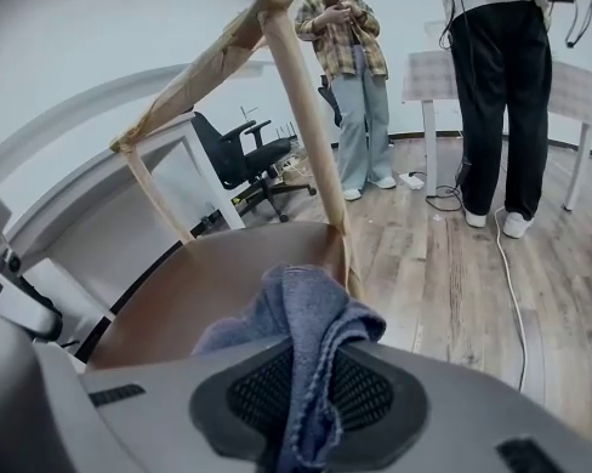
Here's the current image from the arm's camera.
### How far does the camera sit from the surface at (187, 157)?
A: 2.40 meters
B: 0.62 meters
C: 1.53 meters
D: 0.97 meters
C

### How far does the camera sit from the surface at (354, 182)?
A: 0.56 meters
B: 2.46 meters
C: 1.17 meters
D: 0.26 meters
C

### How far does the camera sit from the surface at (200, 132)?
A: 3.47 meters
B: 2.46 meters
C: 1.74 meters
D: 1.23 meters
D

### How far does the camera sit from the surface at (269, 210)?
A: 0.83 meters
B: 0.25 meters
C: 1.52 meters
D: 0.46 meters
C

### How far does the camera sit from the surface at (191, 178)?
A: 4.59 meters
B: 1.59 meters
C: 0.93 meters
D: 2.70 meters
B

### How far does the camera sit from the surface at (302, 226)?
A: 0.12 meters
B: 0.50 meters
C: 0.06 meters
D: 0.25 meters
D

